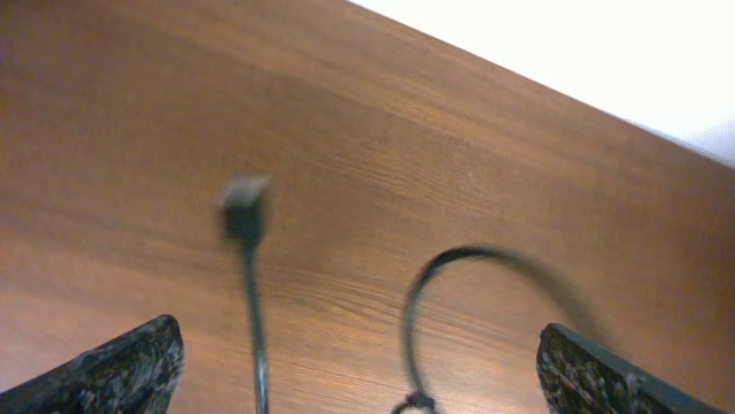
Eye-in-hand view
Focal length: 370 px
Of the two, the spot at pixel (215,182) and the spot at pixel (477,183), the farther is the spot at pixel (477,183).
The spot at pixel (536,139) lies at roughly 57.9 cm from the camera.
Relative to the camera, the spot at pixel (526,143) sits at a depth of 57.1 cm.
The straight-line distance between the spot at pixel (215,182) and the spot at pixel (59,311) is 19.7 cm.
